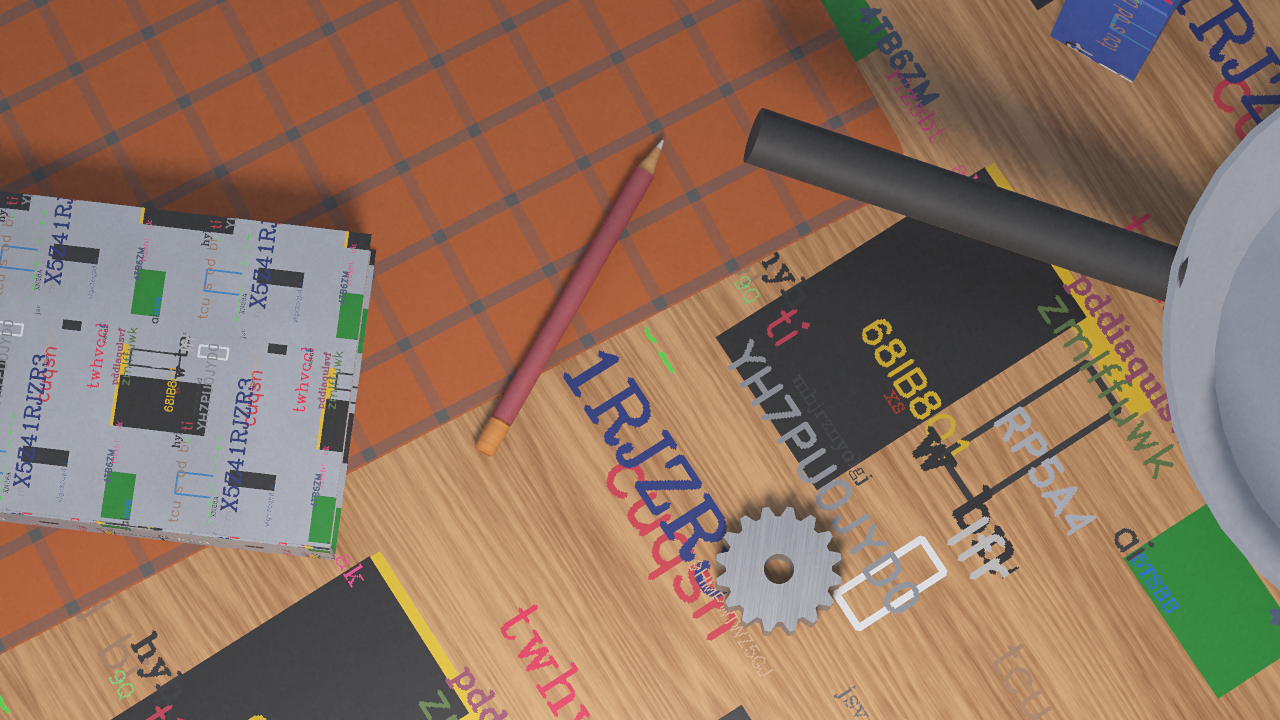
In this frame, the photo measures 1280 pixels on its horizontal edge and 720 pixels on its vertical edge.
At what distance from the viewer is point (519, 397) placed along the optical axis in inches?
53.27

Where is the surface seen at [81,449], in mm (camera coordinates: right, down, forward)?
(-211, 34, 1328)

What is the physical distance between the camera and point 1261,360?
1363mm

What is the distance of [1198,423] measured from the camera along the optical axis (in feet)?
4.377

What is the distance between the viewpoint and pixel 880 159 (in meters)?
1.313

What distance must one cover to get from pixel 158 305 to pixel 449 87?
0.480 ft

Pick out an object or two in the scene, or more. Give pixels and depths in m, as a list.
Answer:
- gear (789, 549): 1.336 m

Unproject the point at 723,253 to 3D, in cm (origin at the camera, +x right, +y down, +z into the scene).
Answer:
(3.3, -4.2, 137.3)

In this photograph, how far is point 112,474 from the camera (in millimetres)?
1326

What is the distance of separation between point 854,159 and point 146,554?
311mm

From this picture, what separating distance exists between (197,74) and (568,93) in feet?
0.481

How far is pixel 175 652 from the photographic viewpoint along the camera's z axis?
134.2cm

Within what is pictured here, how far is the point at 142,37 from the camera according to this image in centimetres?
138.8

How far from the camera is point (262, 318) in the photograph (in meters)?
1.339

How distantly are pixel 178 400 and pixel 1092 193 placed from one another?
14.38 inches
